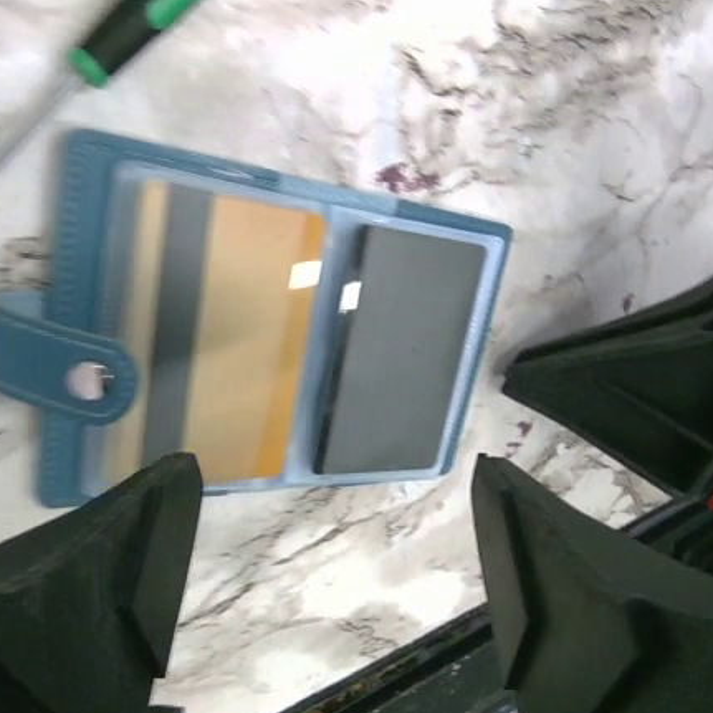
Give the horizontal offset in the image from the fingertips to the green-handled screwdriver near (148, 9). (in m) 0.043 metres to the left.
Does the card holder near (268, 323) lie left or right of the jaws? Left.
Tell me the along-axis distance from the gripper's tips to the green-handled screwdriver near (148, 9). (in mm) Approximately 80 millimetres.
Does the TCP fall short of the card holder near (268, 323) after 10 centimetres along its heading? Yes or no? No.
